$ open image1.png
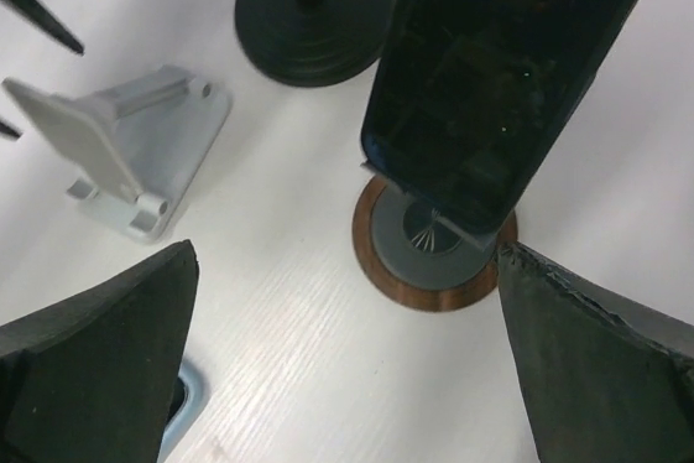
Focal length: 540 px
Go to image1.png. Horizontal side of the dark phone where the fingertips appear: left
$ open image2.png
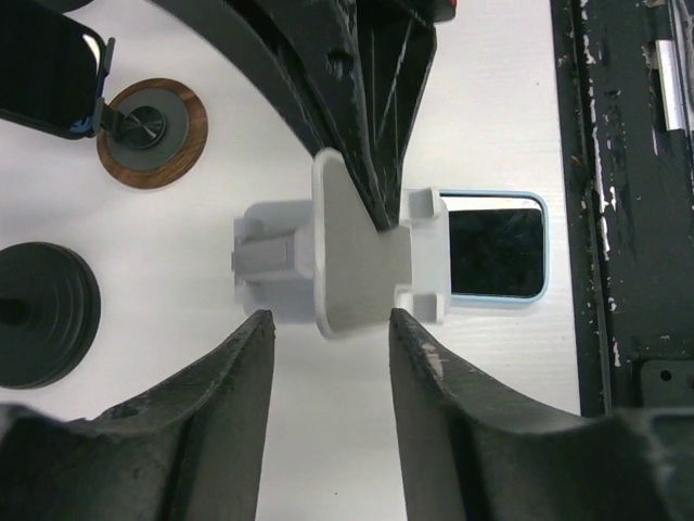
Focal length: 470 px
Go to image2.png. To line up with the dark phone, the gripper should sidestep left.
